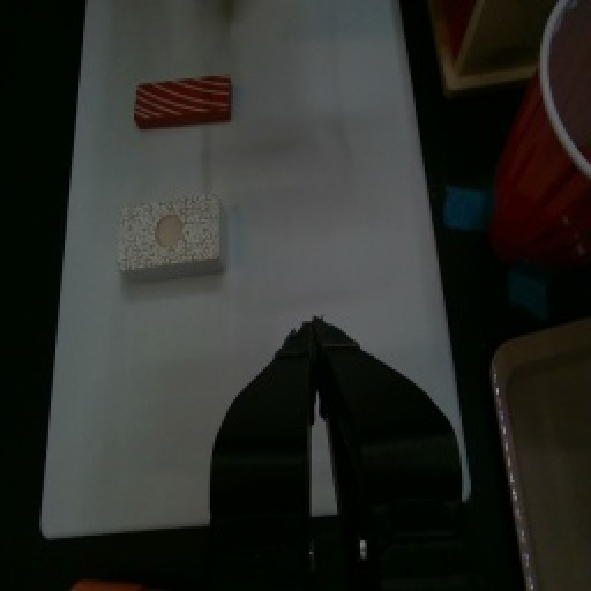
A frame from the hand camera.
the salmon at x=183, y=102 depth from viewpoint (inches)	10.7
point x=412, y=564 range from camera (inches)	2.6
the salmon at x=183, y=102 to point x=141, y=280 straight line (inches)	4.2
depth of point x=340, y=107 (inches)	10.9
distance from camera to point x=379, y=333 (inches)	9.3
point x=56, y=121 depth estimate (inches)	11.5
